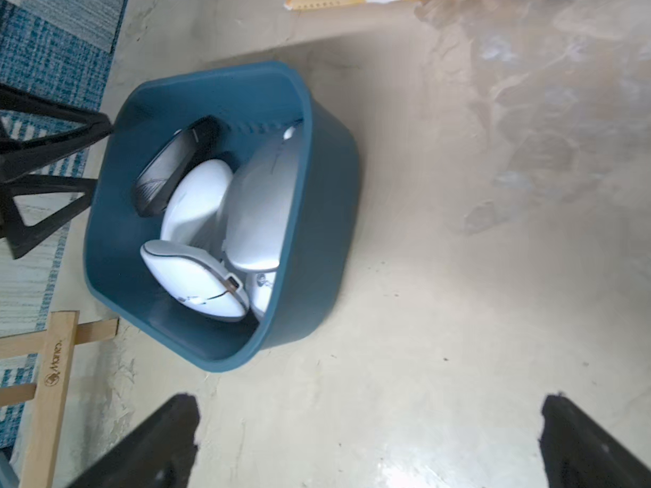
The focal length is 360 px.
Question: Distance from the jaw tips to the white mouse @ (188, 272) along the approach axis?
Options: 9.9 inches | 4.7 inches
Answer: 4.7 inches

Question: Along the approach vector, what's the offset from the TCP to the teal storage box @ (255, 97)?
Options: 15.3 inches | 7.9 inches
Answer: 7.9 inches

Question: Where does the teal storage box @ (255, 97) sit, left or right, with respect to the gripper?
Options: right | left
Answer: left

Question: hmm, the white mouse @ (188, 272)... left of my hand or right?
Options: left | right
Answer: left

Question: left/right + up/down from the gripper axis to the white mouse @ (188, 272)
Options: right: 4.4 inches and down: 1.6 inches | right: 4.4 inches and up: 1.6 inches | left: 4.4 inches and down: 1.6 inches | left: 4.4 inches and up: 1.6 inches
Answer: left: 4.4 inches and down: 1.6 inches

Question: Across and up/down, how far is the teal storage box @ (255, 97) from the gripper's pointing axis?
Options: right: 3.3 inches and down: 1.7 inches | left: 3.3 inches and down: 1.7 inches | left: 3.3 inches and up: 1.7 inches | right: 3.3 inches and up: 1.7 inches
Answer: left: 3.3 inches and up: 1.7 inches

